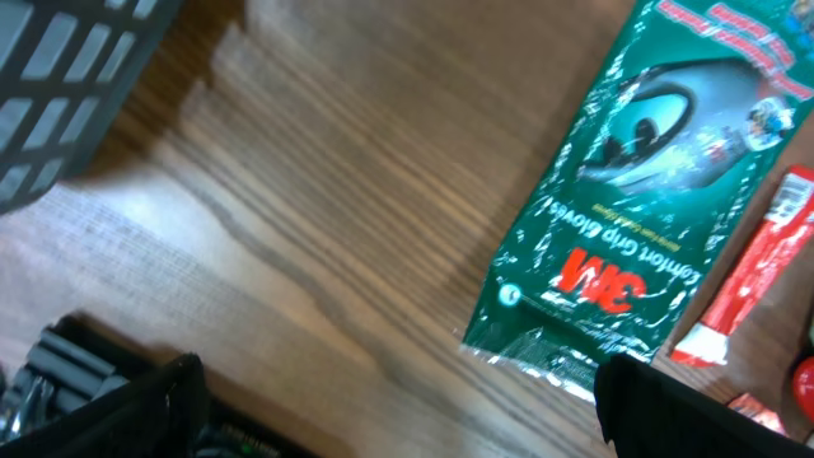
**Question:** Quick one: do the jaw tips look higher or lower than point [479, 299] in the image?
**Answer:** The jaw tips are lower in the image.

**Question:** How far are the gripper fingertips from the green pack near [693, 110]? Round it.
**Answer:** It measures 10 in.

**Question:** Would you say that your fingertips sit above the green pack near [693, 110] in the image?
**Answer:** No.

